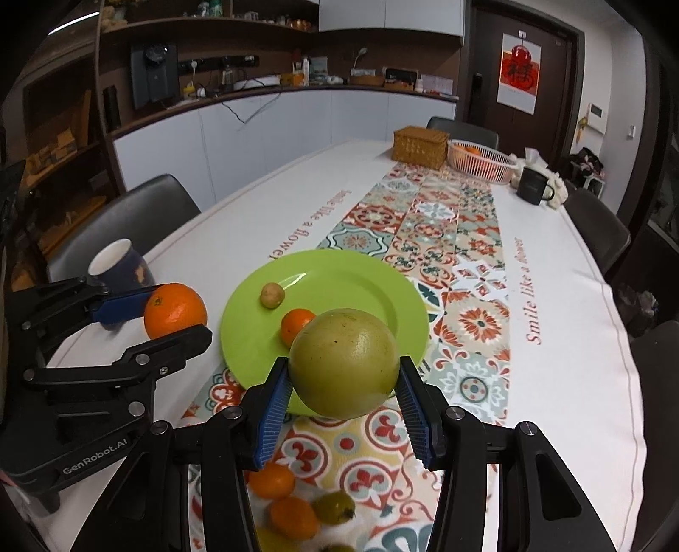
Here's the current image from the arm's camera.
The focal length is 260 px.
Does hugging the right side of the frame give less or more clearance from the orange near x=175, y=307 than hugging the left side?
Answer:
More.
On a slide of this picture viewed from its reverse side, which way from the orange near x=175, y=307 is the big green round fruit near x=345, y=355, right or left?
Answer:
Left.
